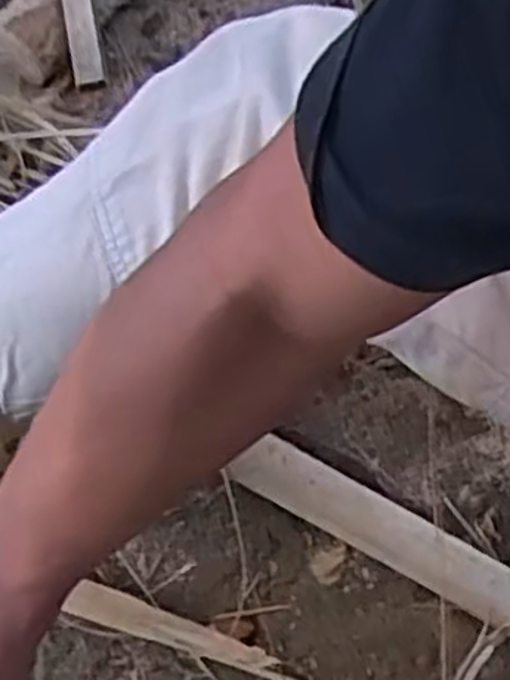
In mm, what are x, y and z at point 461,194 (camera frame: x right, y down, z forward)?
(56, -39, 262)

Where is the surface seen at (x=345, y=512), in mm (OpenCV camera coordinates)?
(62, 118, 644)

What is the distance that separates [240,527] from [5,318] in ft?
0.703

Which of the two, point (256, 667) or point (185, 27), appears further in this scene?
point (185, 27)

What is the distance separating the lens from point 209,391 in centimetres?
36.2

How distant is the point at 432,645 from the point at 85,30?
534mm

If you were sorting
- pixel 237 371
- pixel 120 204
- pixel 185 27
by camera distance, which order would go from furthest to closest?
pixel 185 27 → pixel 120 204 → pixel 237 371

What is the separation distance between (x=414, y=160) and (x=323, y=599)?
42.9 cm

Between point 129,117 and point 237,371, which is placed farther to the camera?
point 129,117

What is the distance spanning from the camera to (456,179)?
261 mm

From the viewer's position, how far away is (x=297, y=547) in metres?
0.650

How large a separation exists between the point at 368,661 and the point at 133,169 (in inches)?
13.39

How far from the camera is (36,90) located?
33.70 inches

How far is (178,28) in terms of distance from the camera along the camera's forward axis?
886mm

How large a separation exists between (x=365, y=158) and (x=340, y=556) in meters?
0.415

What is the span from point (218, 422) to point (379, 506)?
0.305 m

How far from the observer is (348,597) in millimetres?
632

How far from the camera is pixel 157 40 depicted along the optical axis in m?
0.879

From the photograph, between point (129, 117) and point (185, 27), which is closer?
point (129, 117)

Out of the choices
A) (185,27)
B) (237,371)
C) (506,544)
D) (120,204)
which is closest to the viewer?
(237,371)

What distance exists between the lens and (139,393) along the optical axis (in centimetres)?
36.9

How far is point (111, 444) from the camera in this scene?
384 millimetres

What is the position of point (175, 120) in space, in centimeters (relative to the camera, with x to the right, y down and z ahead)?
(-4.0, -11.2, 52.2)
